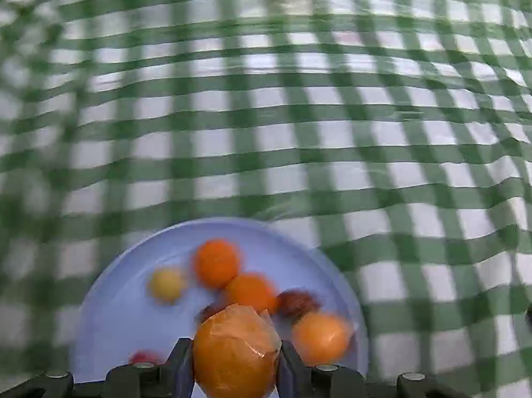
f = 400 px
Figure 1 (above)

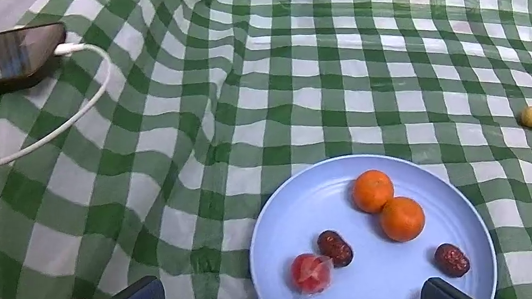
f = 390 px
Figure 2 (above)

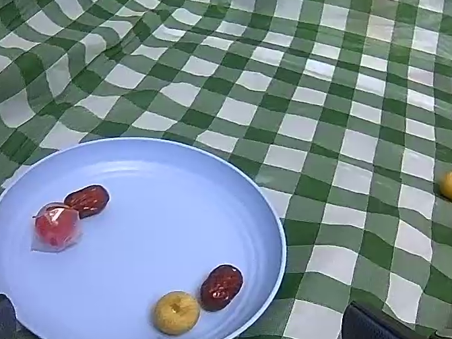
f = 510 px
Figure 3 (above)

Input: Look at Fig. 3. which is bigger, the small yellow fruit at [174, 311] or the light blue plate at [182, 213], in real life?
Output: light blue plate
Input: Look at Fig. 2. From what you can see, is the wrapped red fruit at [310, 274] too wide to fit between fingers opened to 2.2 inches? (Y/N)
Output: N
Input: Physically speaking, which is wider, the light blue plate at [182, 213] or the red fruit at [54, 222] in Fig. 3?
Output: light blue plate
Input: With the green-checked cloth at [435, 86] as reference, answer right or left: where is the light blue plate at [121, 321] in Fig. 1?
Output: left
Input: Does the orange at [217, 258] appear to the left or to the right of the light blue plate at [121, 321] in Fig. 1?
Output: right
